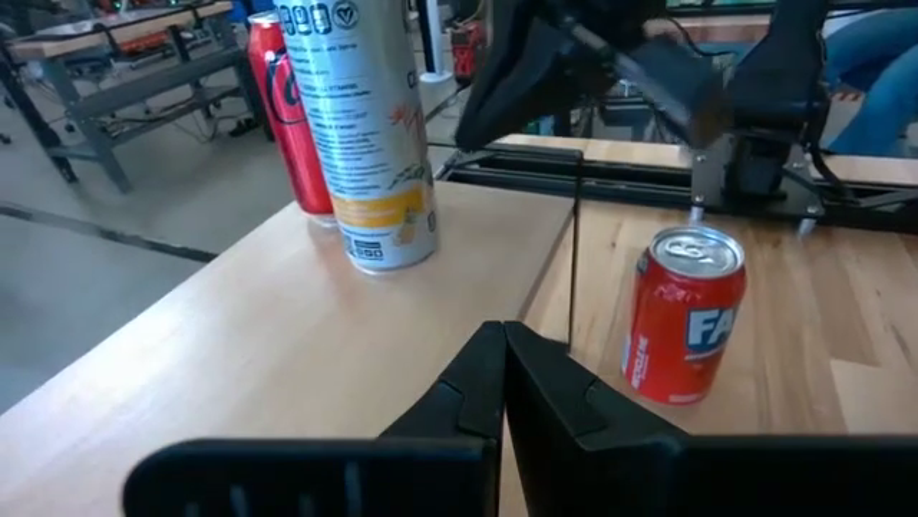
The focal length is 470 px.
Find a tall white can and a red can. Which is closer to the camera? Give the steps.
Tall white can: at (365, 129), depth ≈ 21.6 cm
Red can: at (287, 106), depth ≈ 26.2 cm
Compare the depths: 21.6 < 26.2
Closer to the camera: tall white can
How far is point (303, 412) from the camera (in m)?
0.192
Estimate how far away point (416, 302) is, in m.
0.241
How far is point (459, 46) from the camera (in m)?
3.747
